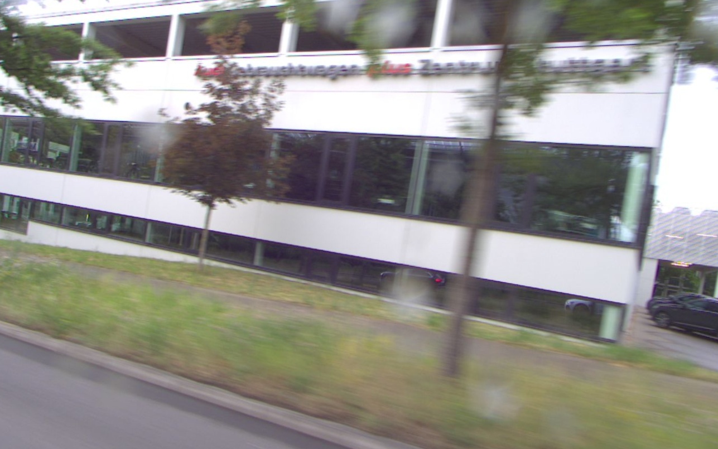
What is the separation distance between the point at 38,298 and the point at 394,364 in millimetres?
6178

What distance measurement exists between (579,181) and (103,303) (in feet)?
62.1

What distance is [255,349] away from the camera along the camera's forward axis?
616 cm

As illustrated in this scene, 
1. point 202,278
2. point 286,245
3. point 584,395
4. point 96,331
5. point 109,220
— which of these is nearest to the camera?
point 584,395

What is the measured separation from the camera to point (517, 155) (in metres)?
6.00

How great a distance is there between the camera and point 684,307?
2550cm

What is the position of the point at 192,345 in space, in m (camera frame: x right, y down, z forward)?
(-2.00, 1.39, 6.37)

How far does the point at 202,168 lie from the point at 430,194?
1659 centimetres

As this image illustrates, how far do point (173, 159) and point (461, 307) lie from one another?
1293cm

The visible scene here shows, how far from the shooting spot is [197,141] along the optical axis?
16314mm

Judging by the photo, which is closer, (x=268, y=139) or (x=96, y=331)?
(x=96, y=331)

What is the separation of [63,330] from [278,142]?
1485 cm

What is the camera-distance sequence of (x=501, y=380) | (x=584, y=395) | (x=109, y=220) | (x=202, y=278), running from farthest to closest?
(x=109, y=220) → (x=202, y=278) → (x=501, y=380) → (x=584, y=395)

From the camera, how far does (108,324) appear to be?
6.95m

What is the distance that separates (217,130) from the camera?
53.6 ft

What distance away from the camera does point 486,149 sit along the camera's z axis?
604cm

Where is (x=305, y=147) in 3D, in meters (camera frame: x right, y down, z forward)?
(-2.25, -3.05, 22.83)

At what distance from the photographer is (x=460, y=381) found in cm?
598

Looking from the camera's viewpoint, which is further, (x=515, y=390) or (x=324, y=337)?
(x=324, y=337)

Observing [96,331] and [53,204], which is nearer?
[96,331]

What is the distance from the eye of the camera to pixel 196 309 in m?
8.12

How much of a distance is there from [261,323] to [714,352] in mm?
19707

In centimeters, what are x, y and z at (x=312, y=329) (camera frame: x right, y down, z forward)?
(-62, 133, 710)
